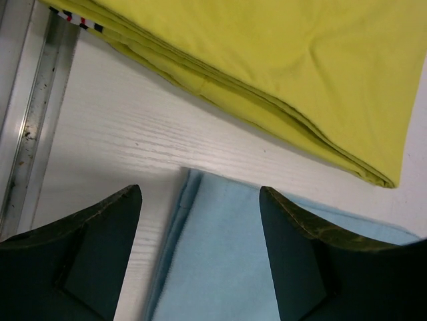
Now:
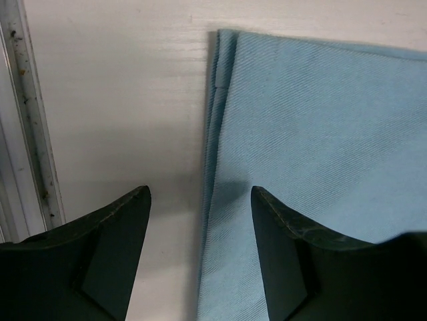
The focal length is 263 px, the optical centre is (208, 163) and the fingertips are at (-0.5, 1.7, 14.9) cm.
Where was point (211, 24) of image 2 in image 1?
[185, 162]
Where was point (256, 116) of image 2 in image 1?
[206, 233]
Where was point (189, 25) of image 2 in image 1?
[169, 159]
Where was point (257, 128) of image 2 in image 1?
[205, 242]
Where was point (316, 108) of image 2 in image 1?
[248, 232]
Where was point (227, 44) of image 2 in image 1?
[194, 180]
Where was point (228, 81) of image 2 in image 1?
[190, 204]
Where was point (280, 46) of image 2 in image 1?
[229, 186]
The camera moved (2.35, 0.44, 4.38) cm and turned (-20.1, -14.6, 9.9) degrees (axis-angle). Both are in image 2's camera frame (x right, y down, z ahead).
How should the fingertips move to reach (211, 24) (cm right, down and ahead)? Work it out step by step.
Same point in image 1: (185, 162)
Lens distortion: small
With the camera's turn undone = (185, 162) rotated by (20.1, 14.6, -9.9) degrees = (245, 63)
Disparity in y = 63 - 24 = 39 px
Pixels from centre = 63 - 163 = -100 px
Depth = (focal length * move down - pixels from centre * move ahead) / disparity = (263 * 0.44 - (-100) * 4.38) / 39 = (115.72 - (-438)) / 39 = 553.72 / 39 = 14.2 cm
Right of the camera = (x - centre x) * depth / focal length = (211 - 208) * 14.2 / 263 = 0.2 cm
Down from the camera = (y - centre y) * depth / focal length = (24 - 163) * 14.2 / 263 = -7.5 cm
Offset = (right, down, depth) - fingertips = (0.2, -7.5, 14.2) - (-0.5, 1.7, 14.9) = (0.7, -9.2, -0.7) cm
Would closing now pinch that exact spot? no
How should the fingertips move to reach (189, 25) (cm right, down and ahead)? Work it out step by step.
Same point in image 1: (169, 159)
Lens distortion: small
With the camera's turn undone = (169, 159) rotated by (20.1, 14.6, -9.9) degrees = (228, 64)
Disparity in x = 228 - 189 = 39 px
Pixels from centre = 228 - 208 = 20 px
Depth = (focal length * move right - pixels from centre * move ahead) / disparity = (263 * 2.35 - 20 * 4.38) / 39 = (618.05 - 87.6) / 39 = 530.45 / 39 = 13.6 cm
Right of the camera = (x - centre x) * depth / focal length = (189 - 208) * 13.6 / 263 = -1.0 cm
Down from the camera = (y - centre y) * depth / focal length = (25 - 163) * 13.6 / 263 = -7.1 cm
Offset = (right, down, depth) - fingertips = (-1.0, -7.1, 13.6) - (-0.5, 1.7, 14.9) = (-0.5, -8.8, -1.3) cm
Would closing now pinch that exact spot? no
